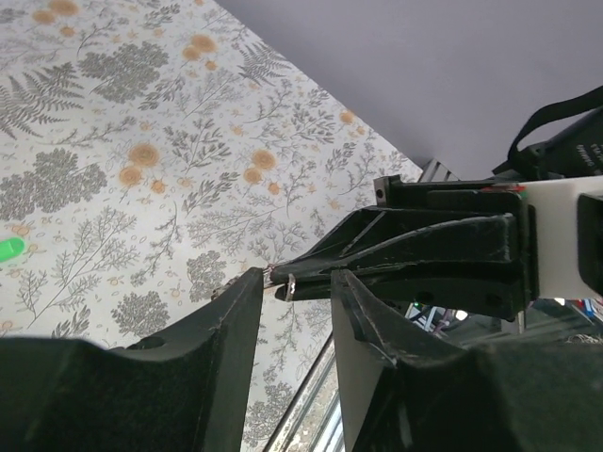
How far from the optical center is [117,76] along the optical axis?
0.566 m

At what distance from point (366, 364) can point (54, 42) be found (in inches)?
27.08

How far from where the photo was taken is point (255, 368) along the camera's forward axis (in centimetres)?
45.5

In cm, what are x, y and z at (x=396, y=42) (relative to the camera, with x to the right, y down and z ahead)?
(16.9, -34.5, 66.7)

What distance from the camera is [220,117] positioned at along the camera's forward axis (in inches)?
23.97

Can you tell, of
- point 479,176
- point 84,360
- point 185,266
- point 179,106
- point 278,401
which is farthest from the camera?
point 479,176

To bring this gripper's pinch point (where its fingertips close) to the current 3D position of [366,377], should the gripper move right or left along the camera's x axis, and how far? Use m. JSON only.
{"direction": "right", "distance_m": 0.017}

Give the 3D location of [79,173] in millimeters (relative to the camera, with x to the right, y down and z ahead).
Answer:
(-294, -75, 476)

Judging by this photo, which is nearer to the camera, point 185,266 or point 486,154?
point 185,266

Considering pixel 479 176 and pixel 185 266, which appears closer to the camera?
pixel 185 266

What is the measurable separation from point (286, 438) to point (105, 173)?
1.351ft

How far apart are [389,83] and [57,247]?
0.630m

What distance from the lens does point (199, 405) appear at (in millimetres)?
63

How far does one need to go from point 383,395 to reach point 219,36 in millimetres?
768

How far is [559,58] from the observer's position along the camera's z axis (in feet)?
1.854

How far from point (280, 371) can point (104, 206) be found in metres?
0.310

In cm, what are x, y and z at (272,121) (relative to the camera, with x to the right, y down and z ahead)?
(-5.5, -19.3, 64.9)

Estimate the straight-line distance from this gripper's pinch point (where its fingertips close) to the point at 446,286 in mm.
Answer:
82

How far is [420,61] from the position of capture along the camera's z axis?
2.194 feet

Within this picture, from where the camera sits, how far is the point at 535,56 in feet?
1.898

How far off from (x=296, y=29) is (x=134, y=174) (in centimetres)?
46.3

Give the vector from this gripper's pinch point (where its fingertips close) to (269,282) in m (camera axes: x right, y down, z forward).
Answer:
(-0.015, 0.010, 0.054)

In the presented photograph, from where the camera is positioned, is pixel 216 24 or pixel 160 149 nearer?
pixel 160 149

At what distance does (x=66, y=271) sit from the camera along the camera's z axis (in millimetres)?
420

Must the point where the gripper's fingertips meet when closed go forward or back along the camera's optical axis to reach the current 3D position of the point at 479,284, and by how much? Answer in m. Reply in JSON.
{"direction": "forward", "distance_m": 0.026}

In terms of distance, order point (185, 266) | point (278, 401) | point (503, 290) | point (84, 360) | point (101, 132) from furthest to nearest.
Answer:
point (101, 132) > point (185, 266) > point (278, 401) > point (503, 290) > point (84, 360)

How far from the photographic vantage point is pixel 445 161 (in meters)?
0.781
